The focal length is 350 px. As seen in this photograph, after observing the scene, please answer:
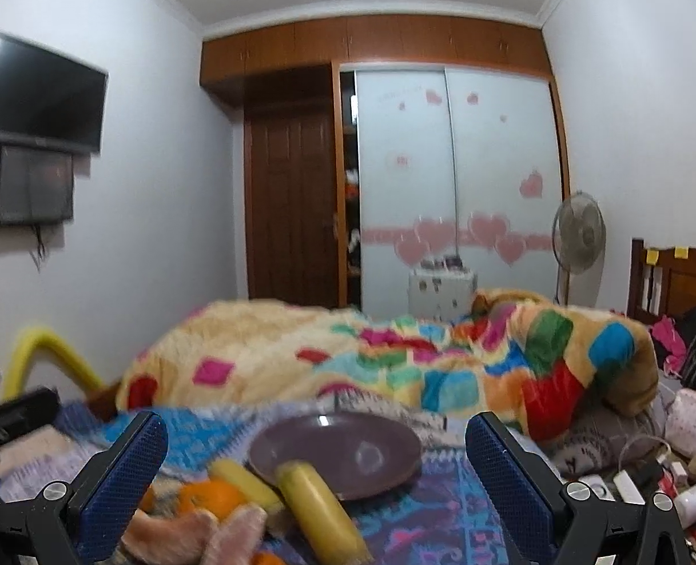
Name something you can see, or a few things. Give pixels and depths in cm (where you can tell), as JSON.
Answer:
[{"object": "sliding-door wardrobe", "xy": [452, 180], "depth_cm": 214.0}, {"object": "wall-mounted television", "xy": [38, 94]}, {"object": "patchwork quilt", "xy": [384, 363], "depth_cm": 80.7}]

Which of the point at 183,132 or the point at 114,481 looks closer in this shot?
the point at 114,481

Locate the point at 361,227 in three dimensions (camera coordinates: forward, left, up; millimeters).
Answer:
(2271, -90, 354)

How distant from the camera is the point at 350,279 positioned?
7.661ft

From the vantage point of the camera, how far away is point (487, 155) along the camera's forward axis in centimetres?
207.8

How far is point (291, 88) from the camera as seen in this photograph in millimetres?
2523

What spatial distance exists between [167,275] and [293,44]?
1833mm

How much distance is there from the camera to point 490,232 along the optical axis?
6.985 ft

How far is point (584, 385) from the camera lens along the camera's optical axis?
53.0 cm

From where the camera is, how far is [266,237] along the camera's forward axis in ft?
9.745

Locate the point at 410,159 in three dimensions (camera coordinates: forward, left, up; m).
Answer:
(2.170, -0.413, 0.799)

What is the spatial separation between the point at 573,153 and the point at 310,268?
7.309ft

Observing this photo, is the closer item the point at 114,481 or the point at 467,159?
the point at 114,481

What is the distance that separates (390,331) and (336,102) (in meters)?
1.689

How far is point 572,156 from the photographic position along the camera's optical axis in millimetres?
1896

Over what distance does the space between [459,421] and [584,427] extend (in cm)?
28.4

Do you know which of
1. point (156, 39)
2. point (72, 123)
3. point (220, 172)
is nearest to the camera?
point (72, 123)

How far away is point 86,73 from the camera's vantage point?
1044 millimetres
